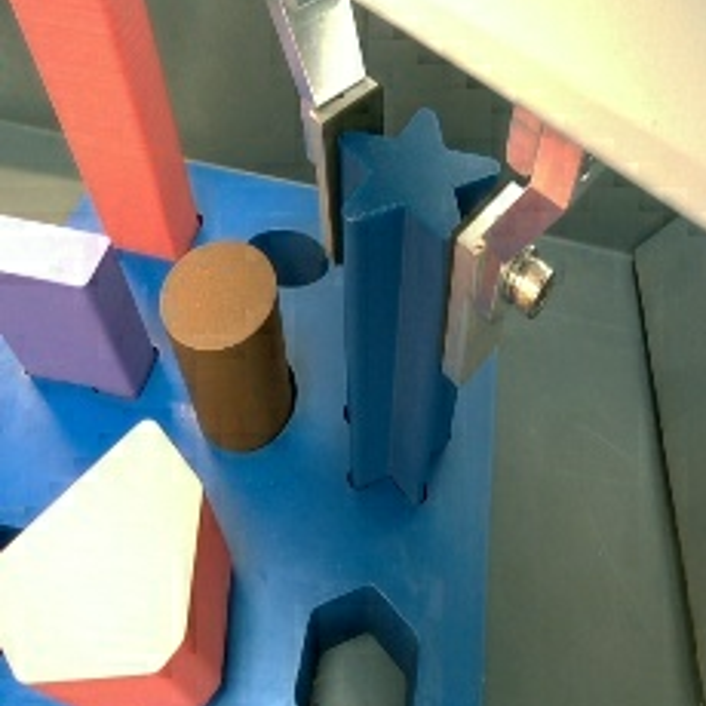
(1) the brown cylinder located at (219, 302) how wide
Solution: 3.5 cm
